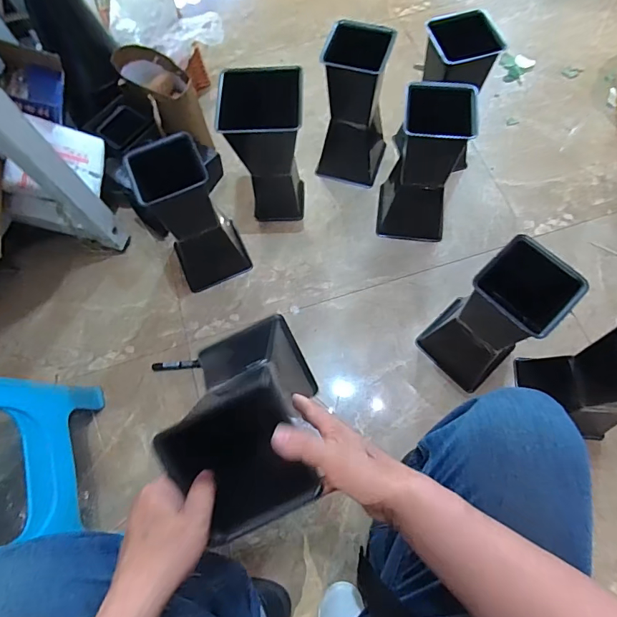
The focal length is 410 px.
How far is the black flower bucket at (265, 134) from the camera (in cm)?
85.1
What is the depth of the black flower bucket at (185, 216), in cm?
80.6
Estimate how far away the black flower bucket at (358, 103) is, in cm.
88.0
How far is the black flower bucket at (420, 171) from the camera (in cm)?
82.1
